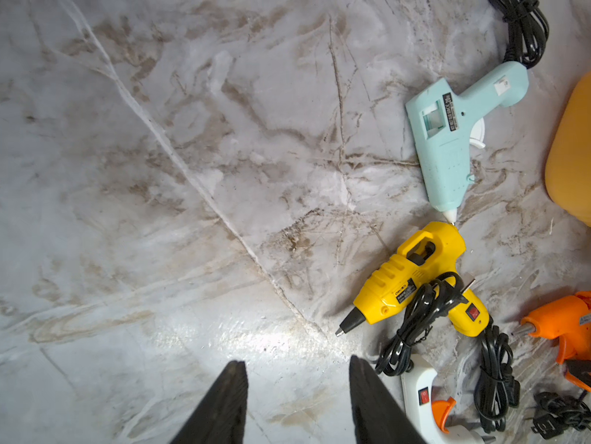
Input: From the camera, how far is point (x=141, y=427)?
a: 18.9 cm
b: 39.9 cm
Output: a
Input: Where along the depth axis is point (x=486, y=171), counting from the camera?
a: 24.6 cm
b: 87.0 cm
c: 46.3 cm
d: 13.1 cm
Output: a
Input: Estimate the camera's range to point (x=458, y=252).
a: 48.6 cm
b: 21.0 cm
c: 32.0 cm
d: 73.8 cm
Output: b
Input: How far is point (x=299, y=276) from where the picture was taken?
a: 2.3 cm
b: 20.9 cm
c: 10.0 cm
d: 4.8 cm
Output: b
